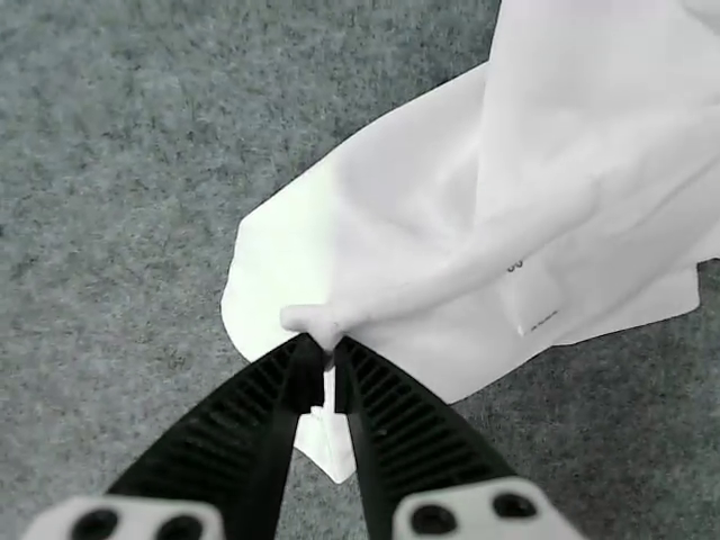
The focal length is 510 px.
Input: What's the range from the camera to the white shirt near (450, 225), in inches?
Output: 5.8in, roughly.
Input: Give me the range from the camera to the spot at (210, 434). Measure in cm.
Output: About 9.3cm from the camera.
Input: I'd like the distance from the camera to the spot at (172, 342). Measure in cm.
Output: The camera is 18.0cm from the spot at (172, 342).
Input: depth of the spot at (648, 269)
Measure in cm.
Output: 15.5cm from the camera.
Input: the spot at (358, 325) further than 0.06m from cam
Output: Yep
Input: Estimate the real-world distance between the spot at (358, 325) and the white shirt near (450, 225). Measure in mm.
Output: Close to 39mm.
